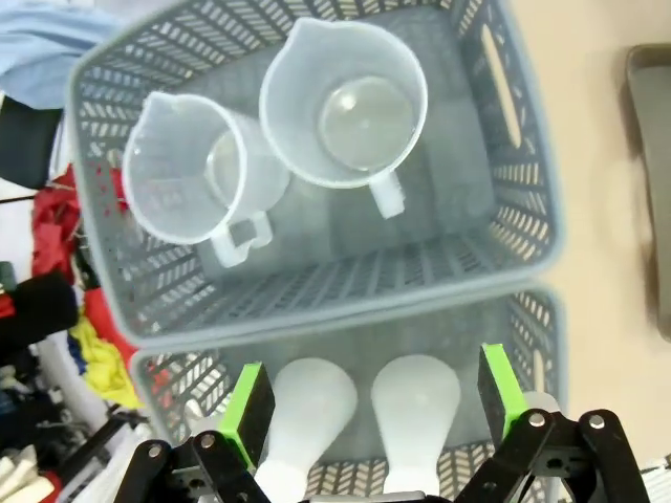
closer: the spot at 275,41 or the spot at 21,160: the spot at 275,41
nearer to lens (the spot at 604,197 / the spot at 453,297): the spot at 453,297
the spot at 593,203 observed depth: 29.1 cm
the spot at 213,250 depth from viewpoint: 35.6 cm
depth of the spot at 604,33: 24.9 cm
